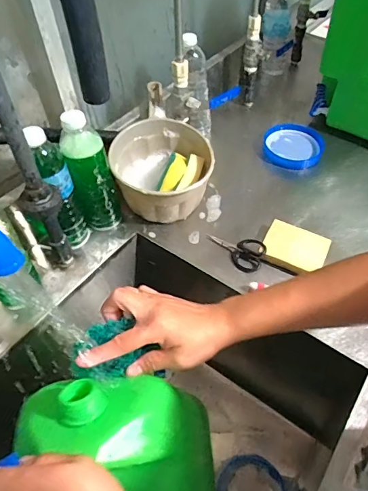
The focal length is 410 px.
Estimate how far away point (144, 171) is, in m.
0.648
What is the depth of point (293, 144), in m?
0.846
